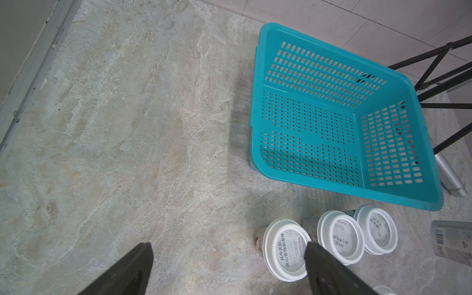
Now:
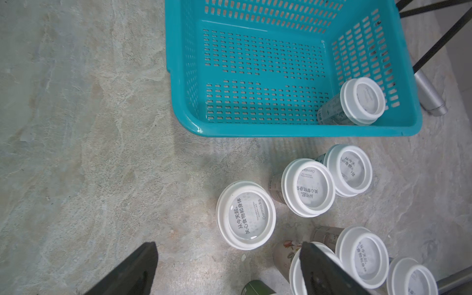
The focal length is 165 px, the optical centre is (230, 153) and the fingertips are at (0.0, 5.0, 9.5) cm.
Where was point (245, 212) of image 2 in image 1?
[286, 246]
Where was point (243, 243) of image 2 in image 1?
[285, 273]
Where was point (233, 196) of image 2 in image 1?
[281, 230]
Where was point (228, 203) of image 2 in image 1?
[276, 235]
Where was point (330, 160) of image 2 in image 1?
[360, 217]
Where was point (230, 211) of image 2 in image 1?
[276, 243]
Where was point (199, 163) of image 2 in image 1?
[244, 195]
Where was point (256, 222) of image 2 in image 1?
[295, 258]
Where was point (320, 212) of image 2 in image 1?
[351, 262]
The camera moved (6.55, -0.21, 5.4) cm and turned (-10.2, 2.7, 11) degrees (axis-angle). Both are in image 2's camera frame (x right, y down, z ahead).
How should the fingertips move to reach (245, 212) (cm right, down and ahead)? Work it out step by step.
Match in image 1: (286, 246)
Lens distortion: small
Corrected for the turn = (286, 246) rotated by (10.2, -2.7, -11) degrees = (286, 199)
Shift in x = 286 − 245 = 41 px
Pixels from centre = 286 − 230 = 56 px
Depth = (focal length × move right − pixels from centre × move ahead) ÷ shift = (165 × 6.55 − 56 × 5.4) ÷ 41 = (1080.75 − 302.4) ÷ 41 = 778.35 ÷ 41 = 19.0 cm
Right of the camera ≈ 1.8 cm
Down from the camera ≈ 6.3 cm
Offset = (right, down, depth) − fingertips = (1.8, 6.3, 19.0) − (0.0, 5.0, 9.5) = (1.8, 1.3, 9.5) cm
Between the fingers? no
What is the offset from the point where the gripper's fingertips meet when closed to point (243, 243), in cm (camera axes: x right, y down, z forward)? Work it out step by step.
Match in image 1: (285, 273)
Lens distortion: small
Corrected for the turn = (285, 273) rotated by (10.2, -2.7, -11) degrees = (288, 221)
Shift in x = 288 − 243 = 45 px
Pixels from centre = 288 − 230 = 58 px
Depth = (focal length × move right − pixels from centre × move ahead) ÷ shift = (165 × 6.55 − 58 × 5.4) ÷ 45 = (1080.75 − 313.2) ÷ 45 = 767.55 ÷ 45 = 17.1 cm
Right of the camera ≈ 1.4 cm
Down from the camera ≈ 8.7 cm
Offset = (right, down, depth) − fingertips = (1.4, 8.7, 17.1) − (0.0, 5.0, 9.5) = (1.4, 3.7, 7.6) cm
Between the fingers? no
